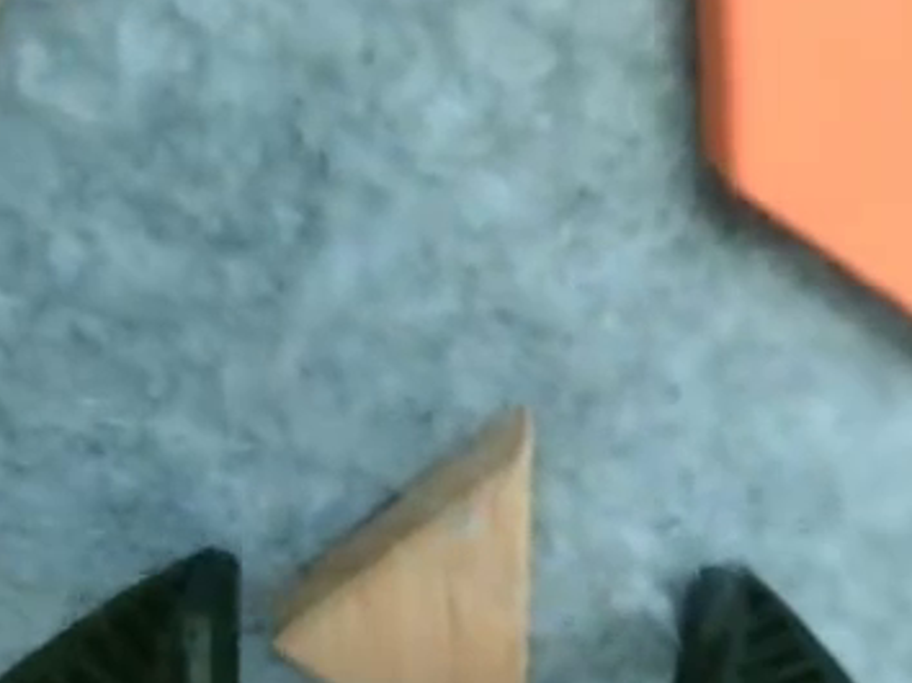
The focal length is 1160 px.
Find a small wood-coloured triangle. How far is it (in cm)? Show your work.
Location: (434, 622)
Opposite edges: (279, 603), (529, 607)
Size in the image = √((529 − 279)² + (607 − 603)²) = 250 px
Physical size ≈ 2.5 cm
Depth = focal length × physical size ÷ size in the image = 1160 × 2.5 ÷ 250 = 11.6 cm
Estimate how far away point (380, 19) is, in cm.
8.9
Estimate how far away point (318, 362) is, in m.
0.10
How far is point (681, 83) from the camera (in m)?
0.09
